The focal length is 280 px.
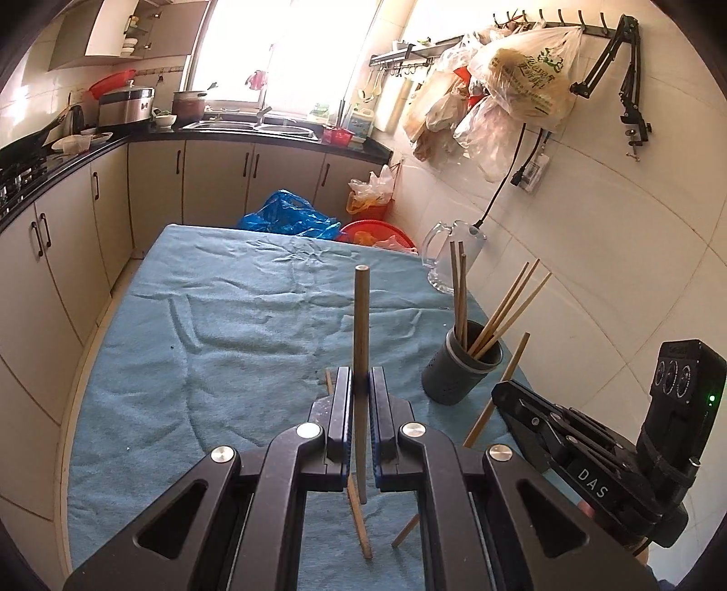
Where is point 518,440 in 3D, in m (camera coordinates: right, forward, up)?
(0.238, 0.339, -0.208)

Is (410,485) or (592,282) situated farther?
(592,282)

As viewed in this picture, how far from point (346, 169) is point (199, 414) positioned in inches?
53.98

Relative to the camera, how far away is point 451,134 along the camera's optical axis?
32.26 inches

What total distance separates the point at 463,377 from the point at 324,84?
6.286 feet

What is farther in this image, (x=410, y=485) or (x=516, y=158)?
(x=516, y=158)

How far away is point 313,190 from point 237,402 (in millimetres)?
1308

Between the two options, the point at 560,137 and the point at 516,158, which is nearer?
the point at 560,137

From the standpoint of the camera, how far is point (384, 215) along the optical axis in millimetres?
1340

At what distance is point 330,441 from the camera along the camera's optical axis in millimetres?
75

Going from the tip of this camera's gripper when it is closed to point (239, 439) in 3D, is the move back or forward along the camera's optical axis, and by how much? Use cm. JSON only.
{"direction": "forward", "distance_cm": 11.6}

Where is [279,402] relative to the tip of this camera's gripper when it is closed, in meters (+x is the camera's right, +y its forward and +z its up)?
(-0.094, 0.167, -0.079)

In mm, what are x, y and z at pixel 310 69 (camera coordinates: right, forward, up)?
(-332, 1325, 1517)

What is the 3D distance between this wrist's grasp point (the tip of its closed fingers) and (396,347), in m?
0.304

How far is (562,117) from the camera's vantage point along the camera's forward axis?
1.384ft

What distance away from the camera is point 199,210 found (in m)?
1.251

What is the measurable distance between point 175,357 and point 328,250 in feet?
1.250

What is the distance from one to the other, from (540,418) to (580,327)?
49.9cm

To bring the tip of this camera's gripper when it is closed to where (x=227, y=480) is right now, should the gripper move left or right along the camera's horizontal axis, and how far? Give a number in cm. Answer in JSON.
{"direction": "left", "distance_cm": 3.4}

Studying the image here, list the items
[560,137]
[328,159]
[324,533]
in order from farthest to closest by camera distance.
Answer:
1. [328,159]
2. [560,137]
3. [324,533]

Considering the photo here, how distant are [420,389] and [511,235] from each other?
0.528 m

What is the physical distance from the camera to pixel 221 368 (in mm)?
301

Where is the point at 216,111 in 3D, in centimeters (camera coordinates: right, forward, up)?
(-93.4, 130.2, 123.5)

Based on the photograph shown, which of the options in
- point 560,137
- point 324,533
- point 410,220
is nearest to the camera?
point 324,533

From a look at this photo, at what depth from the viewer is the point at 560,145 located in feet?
1.565

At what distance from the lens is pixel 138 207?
1.104 meters

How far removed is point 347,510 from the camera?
0.733 feet
